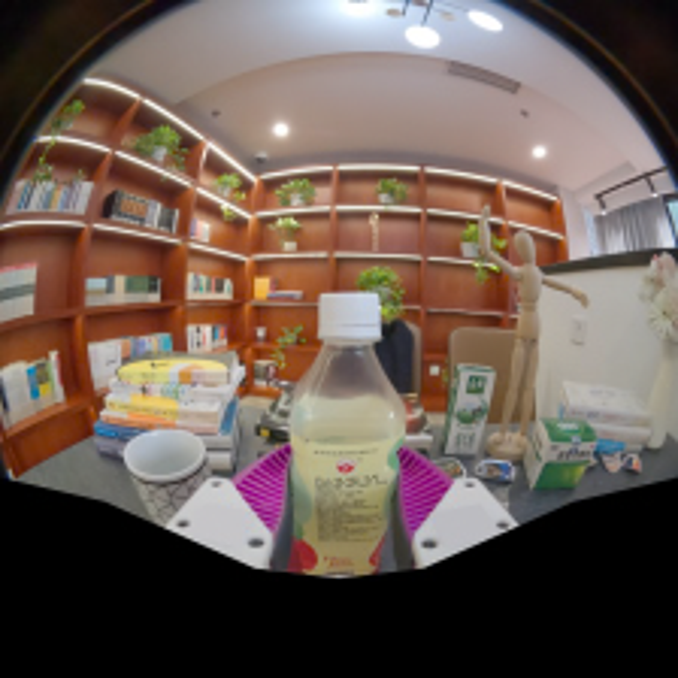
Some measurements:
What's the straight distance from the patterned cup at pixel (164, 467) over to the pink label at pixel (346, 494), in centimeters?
18.6

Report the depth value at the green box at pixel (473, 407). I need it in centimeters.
32.6

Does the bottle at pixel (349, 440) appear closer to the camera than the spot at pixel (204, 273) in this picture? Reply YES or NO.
YES

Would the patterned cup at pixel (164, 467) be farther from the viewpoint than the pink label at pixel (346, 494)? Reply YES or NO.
YES

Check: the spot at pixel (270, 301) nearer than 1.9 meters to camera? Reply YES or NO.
NO

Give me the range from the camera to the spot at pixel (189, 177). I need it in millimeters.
1385

